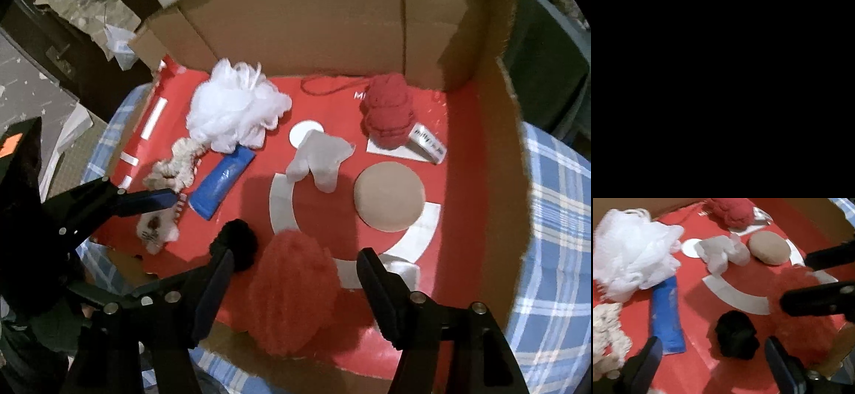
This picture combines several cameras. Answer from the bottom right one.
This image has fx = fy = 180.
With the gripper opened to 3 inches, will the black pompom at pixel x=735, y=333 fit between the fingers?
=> yes
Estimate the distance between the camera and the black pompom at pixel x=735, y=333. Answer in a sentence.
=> It's about 5.3 inches away.
